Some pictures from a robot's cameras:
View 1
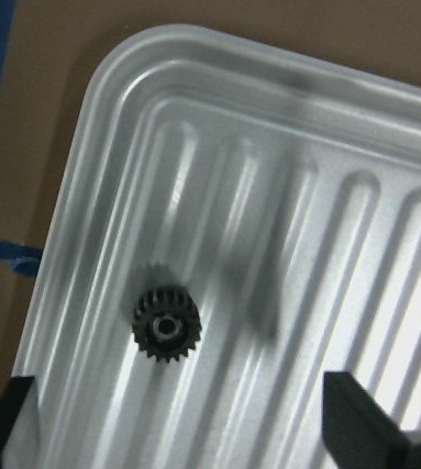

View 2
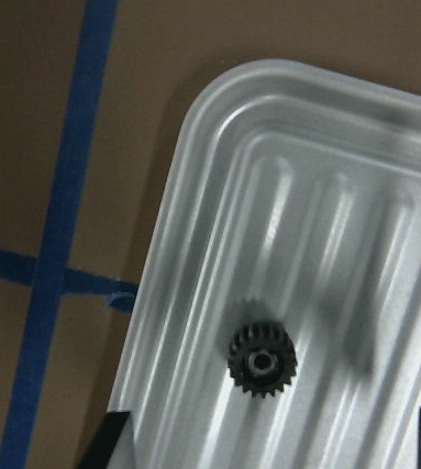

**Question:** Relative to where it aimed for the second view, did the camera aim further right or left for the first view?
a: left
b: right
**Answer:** b

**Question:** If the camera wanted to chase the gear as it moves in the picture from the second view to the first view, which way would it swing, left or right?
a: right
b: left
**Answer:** b

